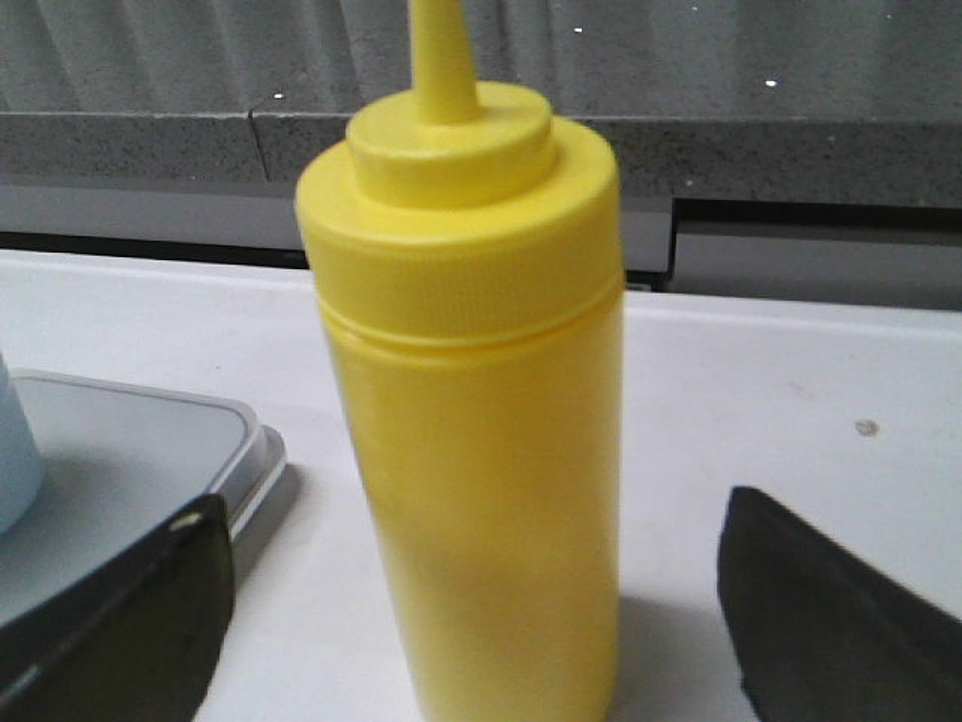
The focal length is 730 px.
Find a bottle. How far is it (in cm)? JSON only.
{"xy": [459, 221], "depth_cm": 11.7}
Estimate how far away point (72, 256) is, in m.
0.501
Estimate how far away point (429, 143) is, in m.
0.119
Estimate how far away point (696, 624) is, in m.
0.233
